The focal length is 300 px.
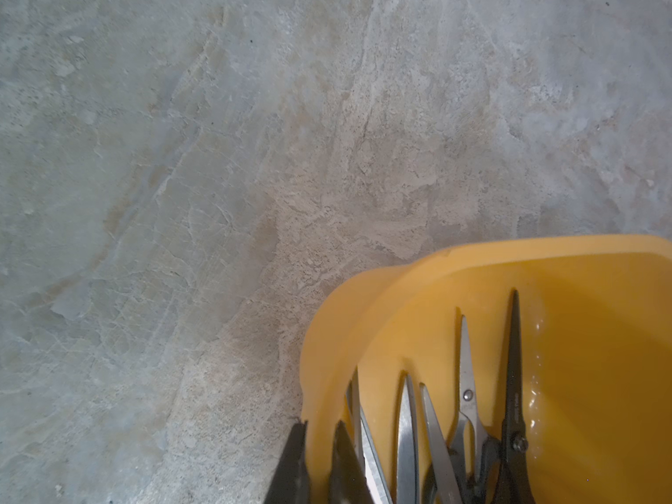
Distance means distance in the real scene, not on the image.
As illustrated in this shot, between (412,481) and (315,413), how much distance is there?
0.117 m

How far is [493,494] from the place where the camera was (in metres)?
0.164

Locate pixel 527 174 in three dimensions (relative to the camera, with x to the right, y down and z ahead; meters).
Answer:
(0.135, -0.051, 0.218)

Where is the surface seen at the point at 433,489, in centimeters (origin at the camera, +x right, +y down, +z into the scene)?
(5.3, 12.0, 15.6)

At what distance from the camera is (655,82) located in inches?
10.60

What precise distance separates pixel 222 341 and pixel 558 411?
0.644 ft

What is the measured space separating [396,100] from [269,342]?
0.520ft

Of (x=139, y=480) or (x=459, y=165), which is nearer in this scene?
(x=139, y=480)

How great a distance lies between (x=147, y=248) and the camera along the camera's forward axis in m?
0.142

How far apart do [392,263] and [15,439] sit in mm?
196

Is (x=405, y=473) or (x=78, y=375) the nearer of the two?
(x=78, y=375)

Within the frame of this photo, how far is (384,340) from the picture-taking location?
151mm

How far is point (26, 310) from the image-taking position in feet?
0.410

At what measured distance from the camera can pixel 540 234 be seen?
0.212m

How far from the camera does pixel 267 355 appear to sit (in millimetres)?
152

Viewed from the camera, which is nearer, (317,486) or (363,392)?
(317,486)

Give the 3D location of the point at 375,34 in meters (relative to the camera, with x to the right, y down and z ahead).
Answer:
(0.024, -0.128, 0.194)

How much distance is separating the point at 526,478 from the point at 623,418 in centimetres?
5.7

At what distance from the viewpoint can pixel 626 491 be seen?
150 millimetres

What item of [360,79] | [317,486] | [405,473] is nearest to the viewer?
[317,486]

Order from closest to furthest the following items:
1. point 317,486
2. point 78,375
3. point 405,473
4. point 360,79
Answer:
point 317,486 < point 78,375 < point 405,473 < point 360,79

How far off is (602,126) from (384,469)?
28.4 cm

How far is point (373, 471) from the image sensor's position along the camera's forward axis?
0.146 m
